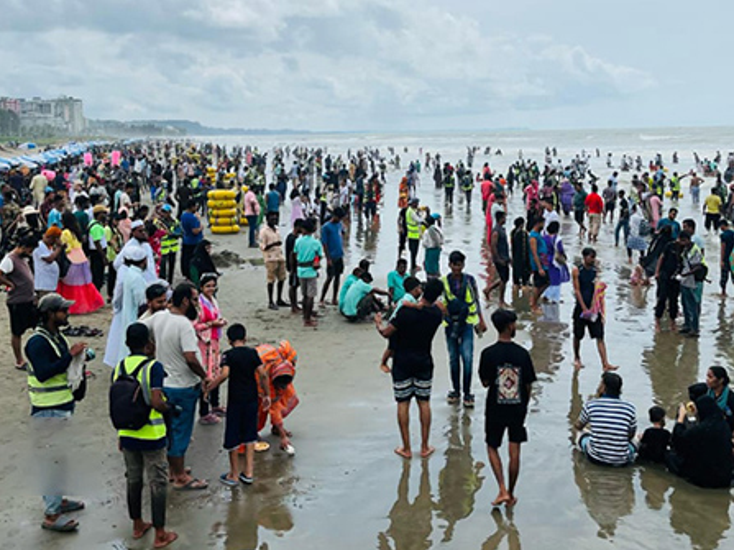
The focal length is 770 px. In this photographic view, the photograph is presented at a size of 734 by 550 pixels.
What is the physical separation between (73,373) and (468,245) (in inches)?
596

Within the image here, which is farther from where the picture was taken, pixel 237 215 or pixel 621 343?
pixel 237 215

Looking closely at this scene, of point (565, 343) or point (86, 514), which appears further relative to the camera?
point (565, 343)

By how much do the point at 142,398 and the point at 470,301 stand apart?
3925 mm

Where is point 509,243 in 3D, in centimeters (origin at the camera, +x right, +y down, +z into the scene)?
(269, -59, 1429)

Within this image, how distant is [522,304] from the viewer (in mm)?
13096

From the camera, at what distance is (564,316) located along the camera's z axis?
40.5ft

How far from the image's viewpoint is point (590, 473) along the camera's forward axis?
252 inches

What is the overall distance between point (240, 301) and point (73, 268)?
2850 mm

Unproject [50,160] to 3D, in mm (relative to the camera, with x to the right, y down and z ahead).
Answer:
(-18610, -6796, 46824)

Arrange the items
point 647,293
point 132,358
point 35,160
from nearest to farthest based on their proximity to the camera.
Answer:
1. point 132,358
2. point 647,293
3. point 35,160

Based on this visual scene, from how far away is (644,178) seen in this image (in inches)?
1072

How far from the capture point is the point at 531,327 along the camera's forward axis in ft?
37.7

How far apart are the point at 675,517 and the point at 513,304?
7642mm

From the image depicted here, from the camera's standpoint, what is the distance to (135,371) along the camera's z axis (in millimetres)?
5175

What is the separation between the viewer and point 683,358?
9.73 m

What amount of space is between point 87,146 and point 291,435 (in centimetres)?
7962

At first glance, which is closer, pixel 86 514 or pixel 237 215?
pixel 86 514

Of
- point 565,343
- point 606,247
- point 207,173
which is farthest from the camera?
point 207,173

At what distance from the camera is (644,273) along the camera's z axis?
14.9 meters

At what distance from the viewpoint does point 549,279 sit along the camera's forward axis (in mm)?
11223

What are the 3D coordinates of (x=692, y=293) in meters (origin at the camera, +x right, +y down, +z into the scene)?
(4.58, 0.26, 10.55)

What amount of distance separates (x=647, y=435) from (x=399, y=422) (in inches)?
84.3
